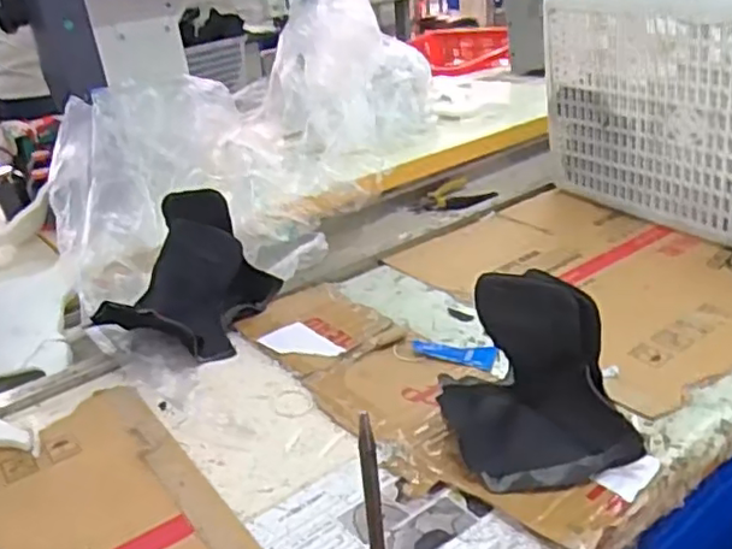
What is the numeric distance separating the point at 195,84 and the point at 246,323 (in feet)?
1.471

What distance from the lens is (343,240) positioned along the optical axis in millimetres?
1274

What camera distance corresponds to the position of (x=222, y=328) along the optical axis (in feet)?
3.047

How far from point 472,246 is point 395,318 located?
9.02 inches

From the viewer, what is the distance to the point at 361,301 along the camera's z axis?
1.019m

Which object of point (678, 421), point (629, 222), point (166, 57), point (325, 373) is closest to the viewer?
point (678, 421)

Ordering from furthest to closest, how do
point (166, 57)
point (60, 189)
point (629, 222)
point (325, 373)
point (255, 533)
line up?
point (166, 57)
point (629, 222)
point (60, 189)
point (325, 373)
point (255, 533)

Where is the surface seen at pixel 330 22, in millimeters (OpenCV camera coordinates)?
(-68, -479, 1401)

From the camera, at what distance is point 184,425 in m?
0.782

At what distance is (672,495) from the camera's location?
68.7cm

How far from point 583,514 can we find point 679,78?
0.663 m

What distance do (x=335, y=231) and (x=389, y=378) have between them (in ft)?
1.729

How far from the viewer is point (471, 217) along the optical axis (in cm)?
121.7

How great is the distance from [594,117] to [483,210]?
22.2cm

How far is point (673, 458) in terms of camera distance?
27.84 inches

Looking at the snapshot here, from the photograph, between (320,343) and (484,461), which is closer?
(484,461)

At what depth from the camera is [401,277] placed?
1085 millimetres

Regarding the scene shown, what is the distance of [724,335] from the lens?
2.889 ft

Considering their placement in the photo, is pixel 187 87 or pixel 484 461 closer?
pixel 484 461

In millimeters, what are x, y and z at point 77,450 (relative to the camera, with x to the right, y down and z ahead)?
(-298, 182, 749)

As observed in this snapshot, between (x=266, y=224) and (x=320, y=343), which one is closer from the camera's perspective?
(x=320, y=343)

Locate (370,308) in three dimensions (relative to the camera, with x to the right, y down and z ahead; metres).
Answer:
(0.005, 0.045, 0.968)

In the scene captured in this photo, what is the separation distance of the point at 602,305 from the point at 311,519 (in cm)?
48.4
